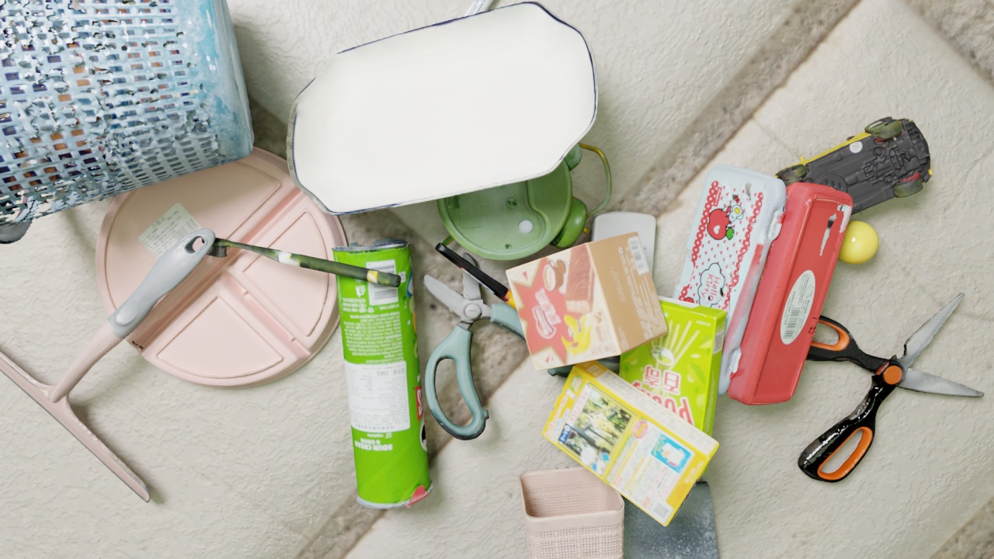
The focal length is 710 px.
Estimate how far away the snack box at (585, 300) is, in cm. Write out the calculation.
Edge pixels: (520, 322), (654, 282)
Physical size ≈ 11.9 cm
Size in the image = √((654 − 520)² + (322 − 282)²) = 140 px
Depth = focal length × physical size ÷ size in the image = 710 × 11.9 ÷ 140 = 60.4 cm
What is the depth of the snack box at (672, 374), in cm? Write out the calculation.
Edge pixels: (719, 309), (699, 430)
Physical size ≈ 10.9 cm
Size in the image = √((719 − 699)² + (430 − 309)²) = 123 px
Depth = focal length × physical size ÷ size in the image = 710 × 10.9 ÷ 123 = 62.9 cm
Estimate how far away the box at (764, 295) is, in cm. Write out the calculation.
Edge pixels: (784, 181), (718, 392)
Physical size ≈ 20.0 cm
Size in the image = √((784 − 718)² + (392 − 181)²) = 221 px
Depth = focal length × physical size ÷ size in the image = 710 × 20.0 ÷ 221 = 64.3 cm
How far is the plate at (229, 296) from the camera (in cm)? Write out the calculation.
Edge pixels: (97, 241), (346, 241)
Physical size ≈ 22.5 cm
Size in the image = 346 − 97 = 249 px
Depth = focal length × physical size ÷ size in the image = 710 × 22.5 ÷ 249 = 64.2 cm
